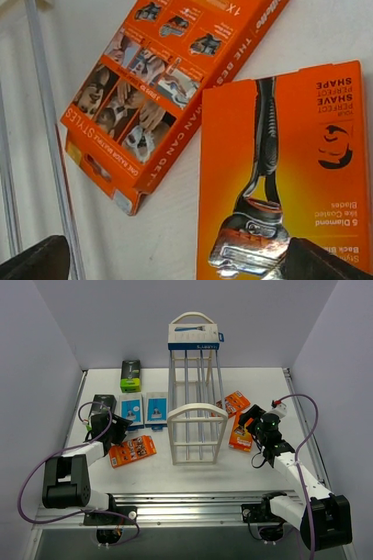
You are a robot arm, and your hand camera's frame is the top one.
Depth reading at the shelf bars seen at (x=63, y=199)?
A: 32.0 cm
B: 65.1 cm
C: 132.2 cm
A
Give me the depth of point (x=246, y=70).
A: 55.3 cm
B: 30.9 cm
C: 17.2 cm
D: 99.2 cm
B
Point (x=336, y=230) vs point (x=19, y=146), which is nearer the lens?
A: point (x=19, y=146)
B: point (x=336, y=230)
B
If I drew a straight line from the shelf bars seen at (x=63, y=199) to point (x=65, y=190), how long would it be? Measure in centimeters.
0.7 cm
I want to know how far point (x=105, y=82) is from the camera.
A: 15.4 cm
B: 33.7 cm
B
